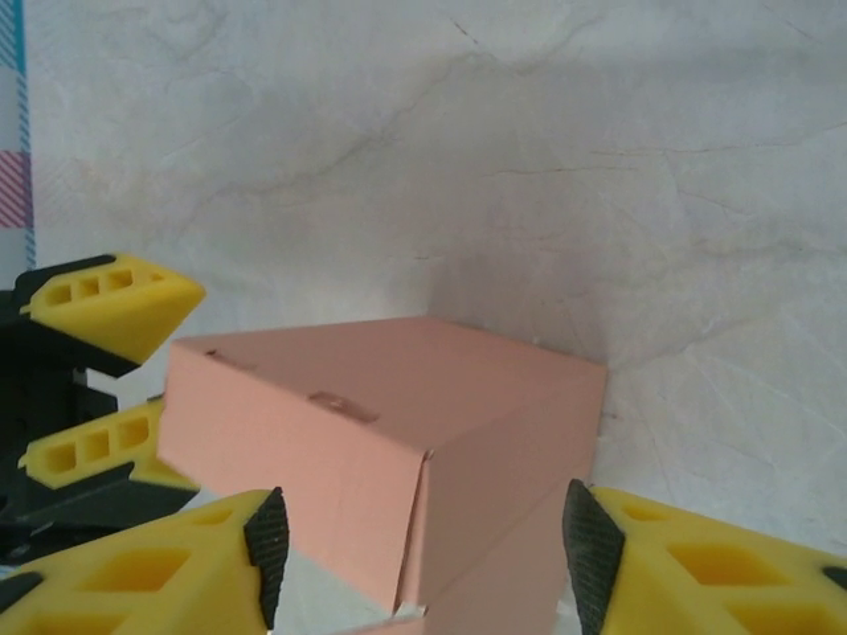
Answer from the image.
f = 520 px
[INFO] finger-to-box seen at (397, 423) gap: 4 cm.
